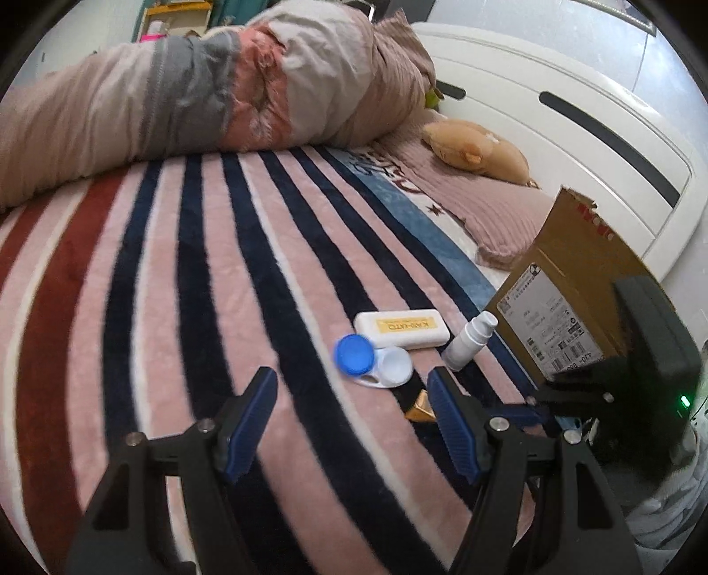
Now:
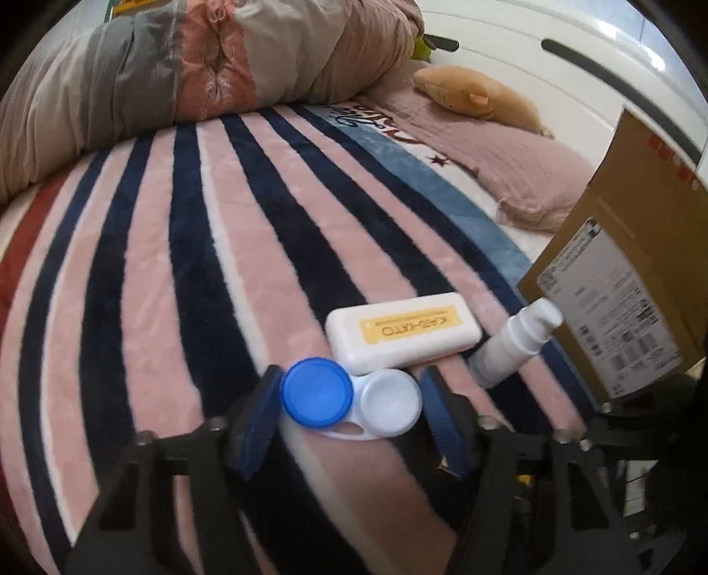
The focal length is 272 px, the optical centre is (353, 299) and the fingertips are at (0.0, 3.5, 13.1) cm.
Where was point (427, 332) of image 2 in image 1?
[415, 330]
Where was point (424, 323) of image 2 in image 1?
[414, 325]
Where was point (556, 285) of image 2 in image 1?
[510, 309]
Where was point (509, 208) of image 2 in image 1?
[485, 253]
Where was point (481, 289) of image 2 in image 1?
[454, 310]
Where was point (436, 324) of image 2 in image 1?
[421, 326]
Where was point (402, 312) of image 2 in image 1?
[401, 317]
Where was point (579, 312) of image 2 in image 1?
[527, 328]
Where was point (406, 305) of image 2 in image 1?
[403, 314]
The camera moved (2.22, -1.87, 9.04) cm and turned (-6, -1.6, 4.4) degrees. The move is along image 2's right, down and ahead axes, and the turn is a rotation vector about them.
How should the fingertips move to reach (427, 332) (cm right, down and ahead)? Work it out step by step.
Match in image 1: (415, 330)
Lens distortion: small
Without the rotation = (415, 330) rotated by (6, 1.6, -4.4) degrees = (424, 296)
Shift in y = 296 - 332 = -36 px
Pixels from centre = 296 - 299 = -3 px
Depth = (focal length · move down - pixels from centre · move ahead) / shift = (272 · (-1.87) - (-3) · 9.04) / (-36) = (-508.64 - (-27.12)) / (-36) = -481.52 / (-36) = 13.4 cm
Right of the camera ≈ 3.8 cm
Down from the camera ≈ 1.7 cm
From the fingertips = (right, down, depth) - fingertips = (3.8, 1.7, 13.4) - (0.0, 3.5, 13.1) = (3.8, -1.8, 0.3) cm
Is that point where the fingertips would close? maybe
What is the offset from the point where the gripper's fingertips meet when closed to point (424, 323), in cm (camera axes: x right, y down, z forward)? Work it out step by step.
Match in image 1: (414, 325)
Lens distortion: small
Without the rotation = (414, 325) rotated by (6, 1.6, -4.4) degrees = (423, 291)
Shift in y = 291 - 323 = -32 px
Pixels from centre = 291 - 299 = -8 px
Depth = (focal length · move down - pixels from centre · move ahead) / shift = (272 · (-1.87) - (-8) · 9.04) / (-32) = (-508.64 - (-72.32)) / (-32) = -436.32 / (-32) = 13.6 cm
Right of the camera = (x - centre x) · depth / focal length = (424 - 353) · 13.6 / 272 = 3.6 cm
Down from the camera = (y - centre y) · depth / focal length = (323 - 299) · 13.6 / 272 = 1.2 cm
From the fingertips = (right, down, depth) - fingertips = (3.6, 1.2, 13.6) - (0.0, 3.5, 13.1) = (3.6, -2.3, 0.5) cm
Is that point where the fingertips would close? no
